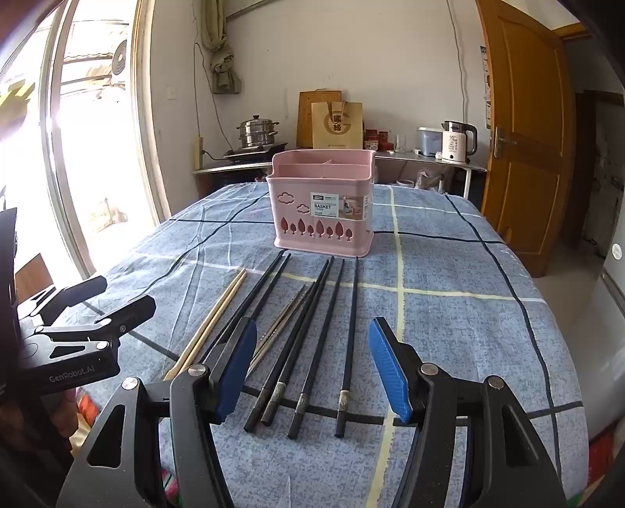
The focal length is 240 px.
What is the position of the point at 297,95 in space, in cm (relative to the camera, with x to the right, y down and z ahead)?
(-10.0, -121.9, 144.9)

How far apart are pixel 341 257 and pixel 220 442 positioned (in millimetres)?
272

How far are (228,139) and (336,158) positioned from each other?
173.4 centimetres

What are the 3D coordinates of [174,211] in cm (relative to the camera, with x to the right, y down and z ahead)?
(-89.0, -33.3, 136.8)

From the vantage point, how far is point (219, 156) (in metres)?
1.633

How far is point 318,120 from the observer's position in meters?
1.277

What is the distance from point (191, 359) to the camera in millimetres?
193

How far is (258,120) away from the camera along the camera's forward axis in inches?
52.48

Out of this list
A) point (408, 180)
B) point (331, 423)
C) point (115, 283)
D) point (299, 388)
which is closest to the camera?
point (331, 423)

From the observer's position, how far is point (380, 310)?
0.781 ft

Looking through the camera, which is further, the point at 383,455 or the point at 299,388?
the point at 299,388

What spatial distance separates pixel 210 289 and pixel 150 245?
24.6 cm

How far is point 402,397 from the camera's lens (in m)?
0.066

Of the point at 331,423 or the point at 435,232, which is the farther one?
the point at 435,232

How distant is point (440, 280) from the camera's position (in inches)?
10.52

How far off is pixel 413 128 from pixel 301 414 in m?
1.735

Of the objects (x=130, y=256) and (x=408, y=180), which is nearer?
(x=130, y=256)

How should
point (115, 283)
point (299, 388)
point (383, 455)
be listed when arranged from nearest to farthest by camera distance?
point (383, 455) < point (299, 388) < point (115, 283)

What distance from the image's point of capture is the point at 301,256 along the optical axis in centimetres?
33.7

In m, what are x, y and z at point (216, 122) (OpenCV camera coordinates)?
(-0.716, -1.069, 1.505)

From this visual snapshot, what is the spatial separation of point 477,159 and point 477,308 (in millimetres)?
1683

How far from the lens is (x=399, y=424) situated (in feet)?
0.441

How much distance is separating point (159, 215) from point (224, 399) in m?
1.638
